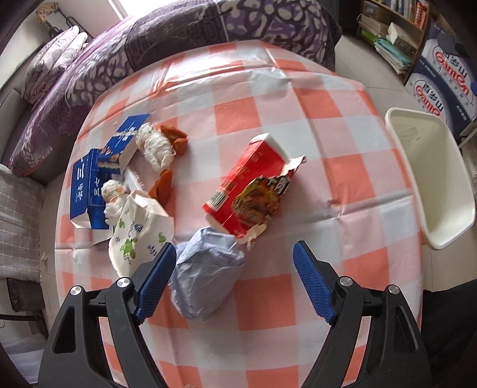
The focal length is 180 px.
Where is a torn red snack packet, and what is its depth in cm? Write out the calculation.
Location: (247, 198)
Edge pixels: (228, 173), (279, 204)
Span in pixels = sqrt((279 - 228)^2 + (204 - 173)^2) = 60 px
Real span: about 5.1 cm
Depth = focal length * real span / span in pixels = 180 * 5.1 / 60 = 15.3 cm
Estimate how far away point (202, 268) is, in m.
0.13
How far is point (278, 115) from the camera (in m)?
0.21
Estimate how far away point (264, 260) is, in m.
0.17
